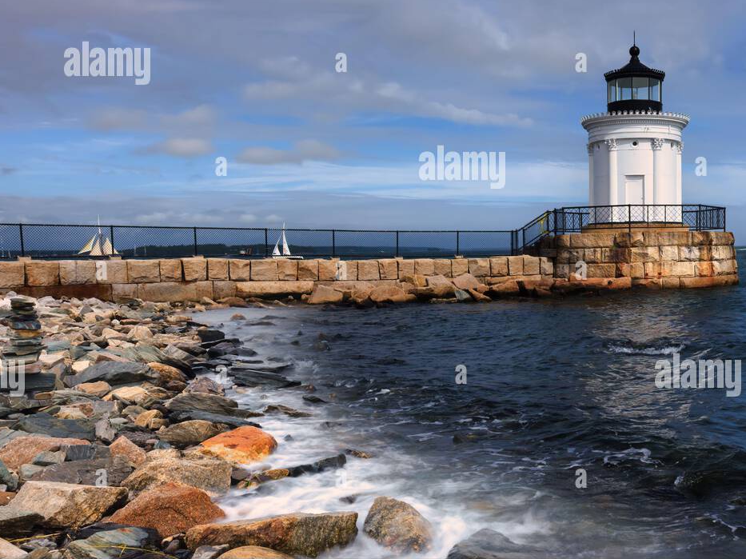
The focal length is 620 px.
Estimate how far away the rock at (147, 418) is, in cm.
700.0
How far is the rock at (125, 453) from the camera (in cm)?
567.2
